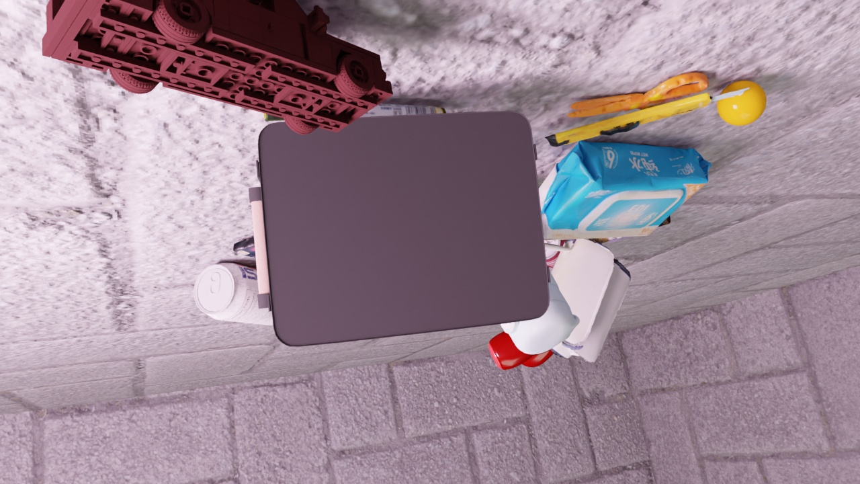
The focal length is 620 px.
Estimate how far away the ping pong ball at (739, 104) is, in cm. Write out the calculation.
Opposite edges: (716, 102), (766, 102)
Actual size across the line of sight ≈ 4.5 cm
Apparent size = 766 − 716 = 50 px
Depth = focal length × actual size / apparent size = 620 × 4.5 / 50 = 55.8 cm
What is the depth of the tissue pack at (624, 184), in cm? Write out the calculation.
Opposite edges: (540, 186), (707, 182)
Actual size across the line of sight ≈ 18.8 cm
Apparent size = √((707 − 540)² + (186 − 182)²) = 167 px
Depth = focal length × actual size / apparent size = 620 × 18.8 / 167 = 69.8 cm
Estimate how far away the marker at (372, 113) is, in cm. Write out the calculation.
Opposite edges: (263, 116), (443, 108)
Actual size across the line of sight ≈ 14.1 cm
Apparent size = √((443 − 263)² + (116 − 108)²) = 180 px
Depth = focal length × actual size / apparent size = 620 × 14.1 / 180 = 48.6 cm
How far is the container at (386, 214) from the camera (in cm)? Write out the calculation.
Opposite edges: (264, 228), (542, 228)
Actual size across the line of sight ≈ 23.1 cm
Apparent size = 542 − 264 = 278 px
Depth = focal length × actual size / apparent size = 620 × 23.1 / 278 = 51.5 cm
